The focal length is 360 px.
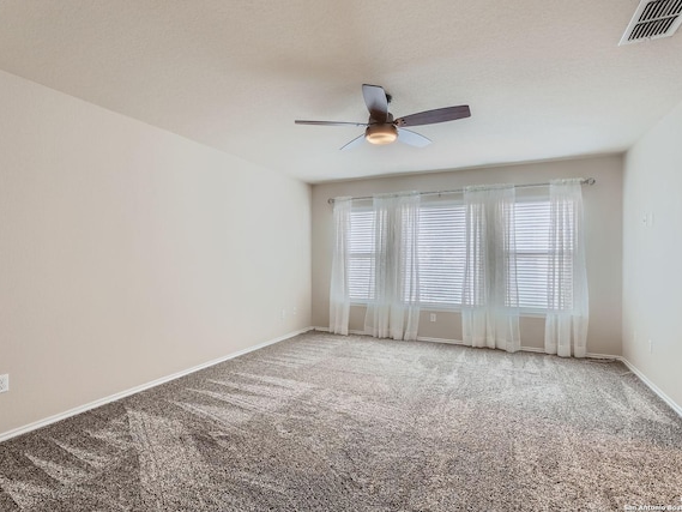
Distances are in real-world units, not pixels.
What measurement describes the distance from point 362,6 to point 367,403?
2.78m

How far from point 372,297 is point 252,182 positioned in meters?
2.40

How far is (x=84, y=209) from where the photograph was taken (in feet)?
9.75

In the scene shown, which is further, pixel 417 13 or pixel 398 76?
pixel 398 76

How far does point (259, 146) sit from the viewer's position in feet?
13.3

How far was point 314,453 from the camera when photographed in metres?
2.27

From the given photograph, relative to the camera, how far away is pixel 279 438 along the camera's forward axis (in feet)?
8.10

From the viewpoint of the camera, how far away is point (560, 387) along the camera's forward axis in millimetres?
3350

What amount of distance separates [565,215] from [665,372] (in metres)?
2.04

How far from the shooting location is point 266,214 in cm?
503

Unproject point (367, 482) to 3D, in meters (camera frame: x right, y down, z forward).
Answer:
(0.15, 1.24, 1.98)

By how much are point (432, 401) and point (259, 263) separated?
2.85 meters

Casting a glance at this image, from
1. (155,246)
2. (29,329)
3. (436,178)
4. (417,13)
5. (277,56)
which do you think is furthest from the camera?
(436,178)

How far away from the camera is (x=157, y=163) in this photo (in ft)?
11.7

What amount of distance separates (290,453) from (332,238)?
392cm

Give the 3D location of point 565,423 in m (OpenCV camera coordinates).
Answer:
(1.66, 1.24, 2.64)

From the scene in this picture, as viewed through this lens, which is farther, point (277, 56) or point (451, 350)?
point (451, 350)

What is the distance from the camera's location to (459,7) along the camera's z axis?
5.80 ft

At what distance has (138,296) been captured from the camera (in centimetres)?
339

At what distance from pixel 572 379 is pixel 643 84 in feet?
8.80

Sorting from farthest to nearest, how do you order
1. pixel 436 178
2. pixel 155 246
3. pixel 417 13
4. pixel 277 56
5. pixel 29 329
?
pixel 436 178
pixel 155 246
pixel 29 329
pixel 277 56
pixel 417 13

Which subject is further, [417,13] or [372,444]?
[372,444]

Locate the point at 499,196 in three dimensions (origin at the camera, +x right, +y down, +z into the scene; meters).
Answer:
(2.10, -0.79, 4.74)
